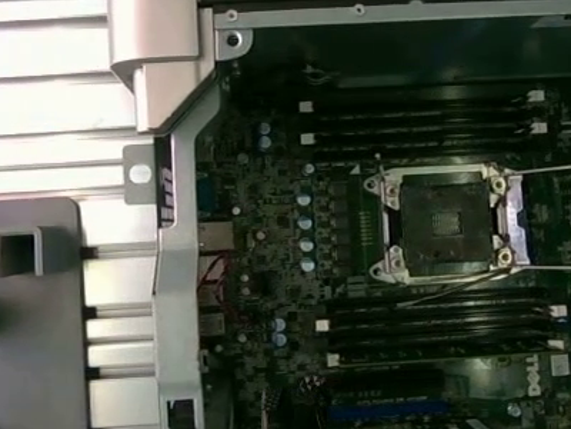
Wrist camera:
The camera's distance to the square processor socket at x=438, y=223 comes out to 369 mm.
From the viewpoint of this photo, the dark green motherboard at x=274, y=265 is 363 mm away.
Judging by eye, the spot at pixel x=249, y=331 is 361 mm from the camera.
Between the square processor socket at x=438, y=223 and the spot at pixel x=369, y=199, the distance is 47 mm.
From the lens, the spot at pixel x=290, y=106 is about 362 mm away.
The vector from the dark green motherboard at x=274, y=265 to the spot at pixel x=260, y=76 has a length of 118 mm.
